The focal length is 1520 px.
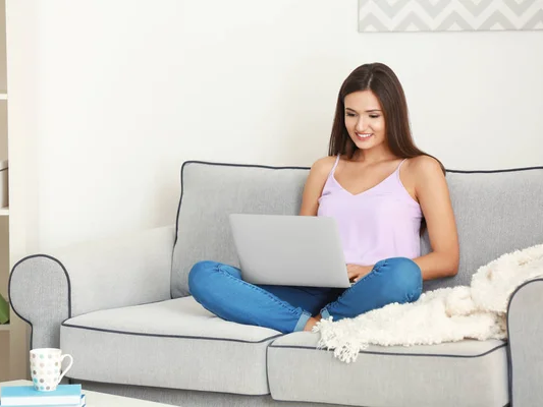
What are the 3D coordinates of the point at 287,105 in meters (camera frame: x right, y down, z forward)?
(0.06, -0.36, 5.49)

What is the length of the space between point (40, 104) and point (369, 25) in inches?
51.5

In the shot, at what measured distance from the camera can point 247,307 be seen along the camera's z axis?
3.99m

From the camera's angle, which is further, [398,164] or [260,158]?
[260,158]

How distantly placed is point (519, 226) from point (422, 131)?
3.48 feet

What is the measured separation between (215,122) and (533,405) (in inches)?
93.6

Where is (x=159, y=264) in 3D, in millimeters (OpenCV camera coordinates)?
(-351, 190, 4758)

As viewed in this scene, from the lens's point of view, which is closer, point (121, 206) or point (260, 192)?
point (260, 192)

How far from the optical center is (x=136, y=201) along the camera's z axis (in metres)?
5.74

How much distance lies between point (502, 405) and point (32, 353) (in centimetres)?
113

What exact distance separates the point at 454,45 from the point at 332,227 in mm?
1628

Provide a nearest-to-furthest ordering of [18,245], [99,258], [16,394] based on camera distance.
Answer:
[16,394], [99,258], [18,245]

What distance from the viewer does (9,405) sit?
2.98 m

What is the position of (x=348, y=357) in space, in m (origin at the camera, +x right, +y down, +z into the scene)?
(0.18, 0.36, 3.58)

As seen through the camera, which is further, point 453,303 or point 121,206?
point 121,206

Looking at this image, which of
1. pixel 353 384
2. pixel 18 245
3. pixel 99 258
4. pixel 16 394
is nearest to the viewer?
pixel 16 394

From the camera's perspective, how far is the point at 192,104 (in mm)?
5622

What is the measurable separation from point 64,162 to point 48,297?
1636 mm

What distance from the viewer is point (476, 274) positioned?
158 inches

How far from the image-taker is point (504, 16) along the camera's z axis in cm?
515

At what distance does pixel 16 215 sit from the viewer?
17.0ft

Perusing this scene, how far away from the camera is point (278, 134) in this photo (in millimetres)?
5519

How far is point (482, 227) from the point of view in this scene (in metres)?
4.39
